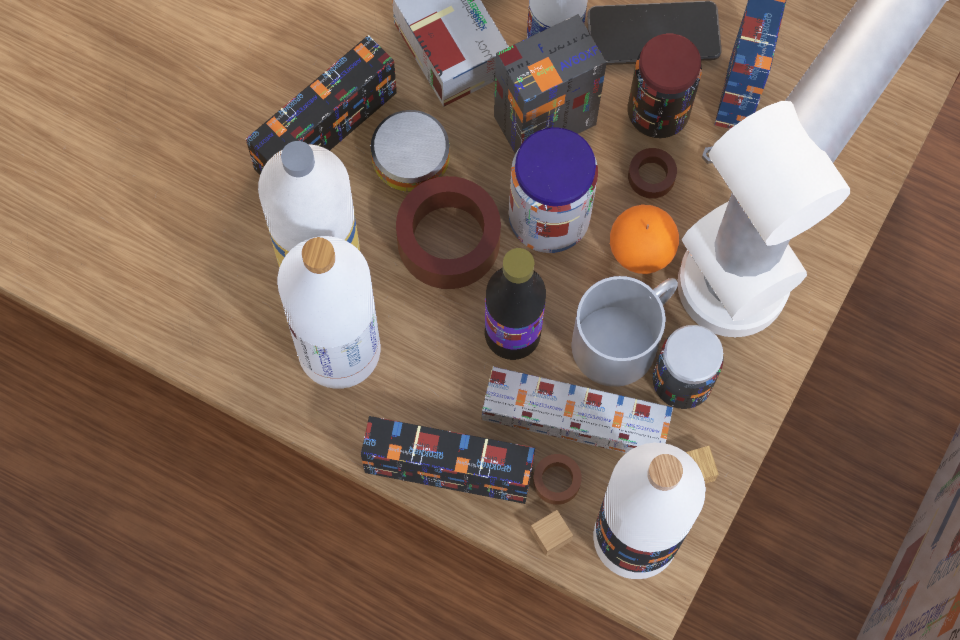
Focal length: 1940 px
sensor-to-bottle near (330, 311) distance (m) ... 1.82
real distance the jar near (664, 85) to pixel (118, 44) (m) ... 0.62
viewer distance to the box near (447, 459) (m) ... 1.94
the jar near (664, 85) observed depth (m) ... 2.01
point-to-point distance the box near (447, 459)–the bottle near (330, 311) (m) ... 0.22
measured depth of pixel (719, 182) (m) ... 2.12
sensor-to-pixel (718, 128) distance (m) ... 2.14
